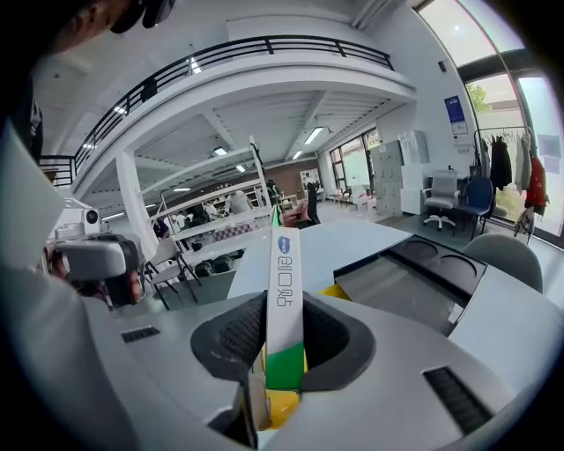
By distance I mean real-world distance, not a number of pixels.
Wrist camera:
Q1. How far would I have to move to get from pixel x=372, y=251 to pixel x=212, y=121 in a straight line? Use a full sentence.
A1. The actual distance between pixel x=372, y=251 and pixel x=212, y=121 is close to 2.85 m.

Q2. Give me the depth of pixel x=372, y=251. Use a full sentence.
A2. The camera is separated from pixel x=372, y=251 by 0.42 m.

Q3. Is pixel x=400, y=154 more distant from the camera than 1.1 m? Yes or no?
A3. Yes

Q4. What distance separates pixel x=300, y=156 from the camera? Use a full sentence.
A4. From where the picture was taken, pixel x=300, y=156 is about 4.30 m away.

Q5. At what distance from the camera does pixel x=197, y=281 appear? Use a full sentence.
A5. Pixel x=197, y=281 lies at roughly 1.60 m from the camera.

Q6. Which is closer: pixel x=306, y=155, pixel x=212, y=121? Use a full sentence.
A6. Of pixel x=212, y=121 and pixel x=306, y=155, the one nearer the lens is pixel x=212, y=121.

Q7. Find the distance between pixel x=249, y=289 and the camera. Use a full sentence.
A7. From the viewpoint of this photo, pixel x=249, y=289 is 0.39 m away.

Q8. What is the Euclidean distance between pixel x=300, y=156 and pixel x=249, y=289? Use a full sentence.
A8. From pixel x=300, y=156 to pixel x=249, y=289 it is 4.78 m.

